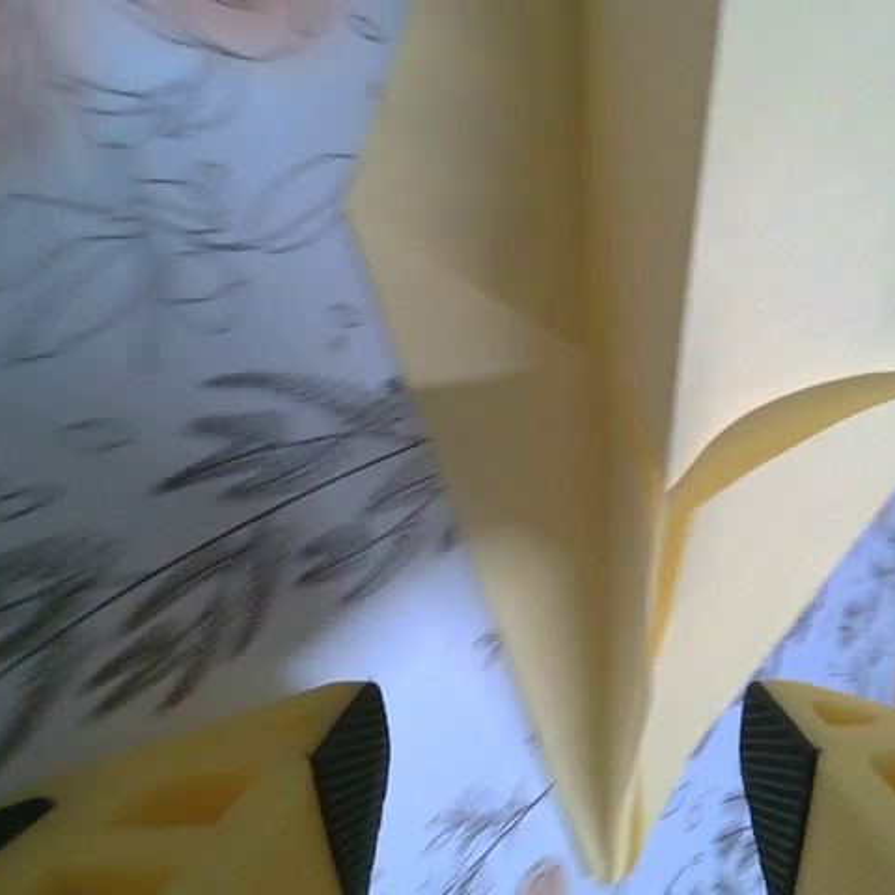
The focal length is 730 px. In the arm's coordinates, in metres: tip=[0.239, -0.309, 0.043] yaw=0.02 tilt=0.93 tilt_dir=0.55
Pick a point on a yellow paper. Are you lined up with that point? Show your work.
Yellow paper: pixel (700, 250)
Going straight down, the gripper lands at: (420, 666)
Gap right in the picture: about 0.017 m
Gap up in the picture: about 0.061 m
Picture right, in the arm's axes = (cos(yaw), sin(yaw)) = (cos(0.02), sin(0.02)) = (1.000, 0.020)
Picture up, in the arm's axes = (-sin(yaw), cos(yaw)) = (-0.020, 1.000)
Move = gap right * picture right + gap up * picture up = 0.017 * (1.000, 0.020) + 0.061 * (-0.020, 1.000) = (0.016, 0.061) m
New position = tip + move = (0.239, -0.309) + (0.016, 0.061) = (0.255, -0.248) m
Length of the move = sqrt(0.016^2 + 0.061^2) = 0.063 m
Lined up (within 0.02 m)? 0.063 >= 0.02, so no
